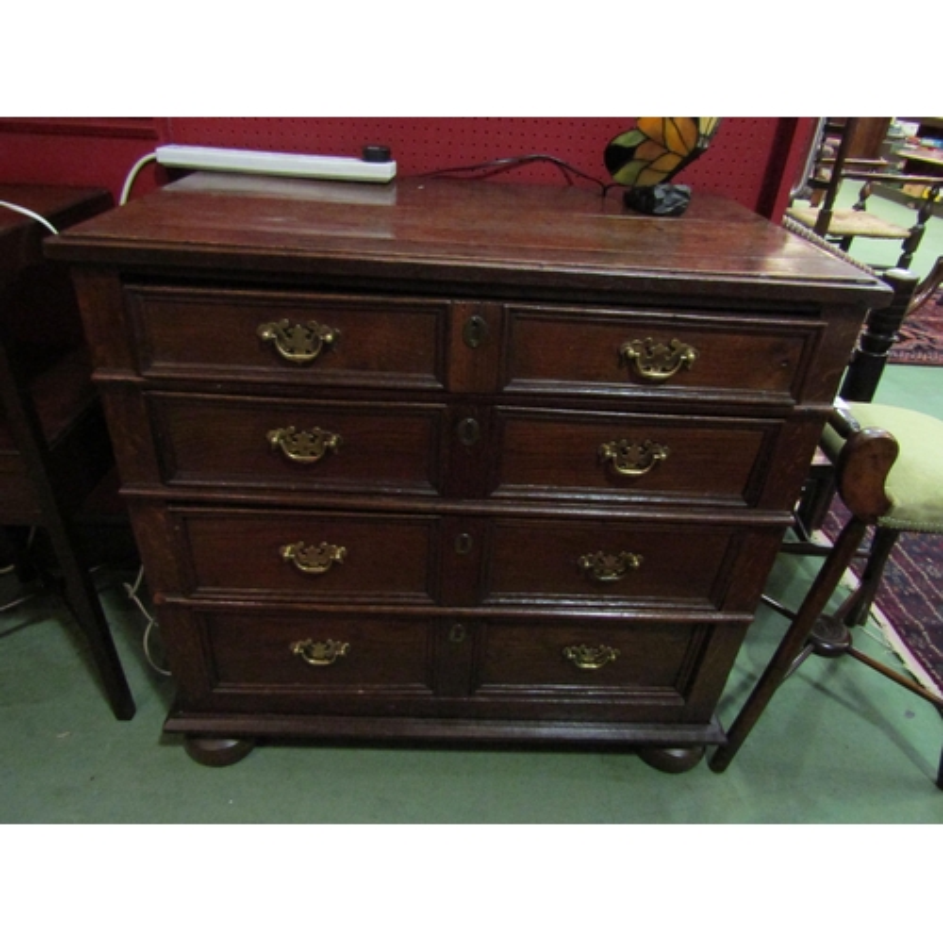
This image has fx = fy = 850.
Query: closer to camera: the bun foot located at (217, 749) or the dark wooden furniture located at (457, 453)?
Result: Looks like the dark wooden furniture.
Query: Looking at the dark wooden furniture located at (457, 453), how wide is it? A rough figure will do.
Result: Best guess: 91 centimeters.
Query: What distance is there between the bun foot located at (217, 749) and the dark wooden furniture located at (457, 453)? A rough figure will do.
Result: I'd say 65 centimeters.
